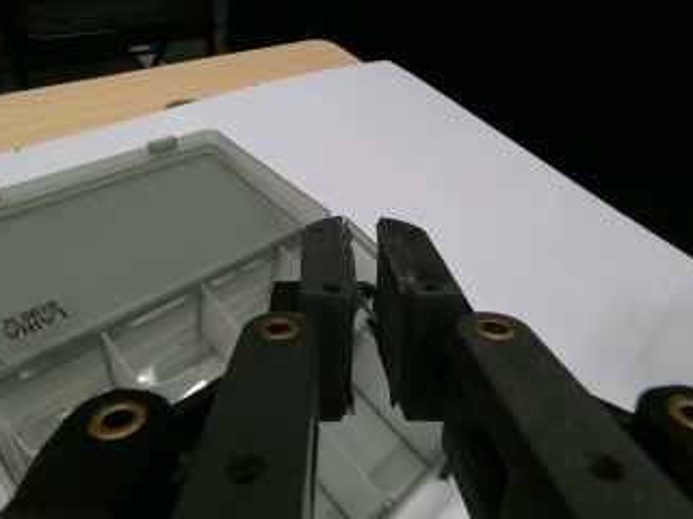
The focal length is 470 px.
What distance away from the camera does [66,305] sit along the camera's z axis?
0.22m

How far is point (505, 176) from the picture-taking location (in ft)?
1.43

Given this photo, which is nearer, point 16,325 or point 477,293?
point 16,325

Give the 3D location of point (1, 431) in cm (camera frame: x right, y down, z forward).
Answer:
(-13.2, 6.6, 17.3)

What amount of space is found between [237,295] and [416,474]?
12.8 centimetres

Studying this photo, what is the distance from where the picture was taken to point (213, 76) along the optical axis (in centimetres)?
44.3

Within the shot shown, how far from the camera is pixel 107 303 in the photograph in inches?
9.09

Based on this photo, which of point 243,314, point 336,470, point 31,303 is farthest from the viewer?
point 243,314

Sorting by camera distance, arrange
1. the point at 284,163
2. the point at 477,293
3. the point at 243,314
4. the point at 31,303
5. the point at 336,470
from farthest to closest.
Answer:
the point at 284,163 > the point at 477,293 > the point at 243,314 > the point at 31,303 > the point at 336,470

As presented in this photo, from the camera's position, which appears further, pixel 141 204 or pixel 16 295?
pixel 141 204

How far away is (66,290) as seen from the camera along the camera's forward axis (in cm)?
23.1

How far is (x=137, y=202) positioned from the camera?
11.25 inches

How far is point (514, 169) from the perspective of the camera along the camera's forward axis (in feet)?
1.47

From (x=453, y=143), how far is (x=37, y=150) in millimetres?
343

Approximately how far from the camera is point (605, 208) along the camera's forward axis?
0.44 meters

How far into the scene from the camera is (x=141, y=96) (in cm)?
38.9

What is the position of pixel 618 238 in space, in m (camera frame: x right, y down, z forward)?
(0.236, -0.018, 0.414)

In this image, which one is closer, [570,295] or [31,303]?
[31,303]

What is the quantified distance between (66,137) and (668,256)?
0.49m

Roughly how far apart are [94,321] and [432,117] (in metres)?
0.37

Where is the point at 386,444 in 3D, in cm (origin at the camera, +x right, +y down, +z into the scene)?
(2.0, 9.2, 23.3)

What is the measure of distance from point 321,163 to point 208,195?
0.10 metres

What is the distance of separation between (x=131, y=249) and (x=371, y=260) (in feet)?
0.45
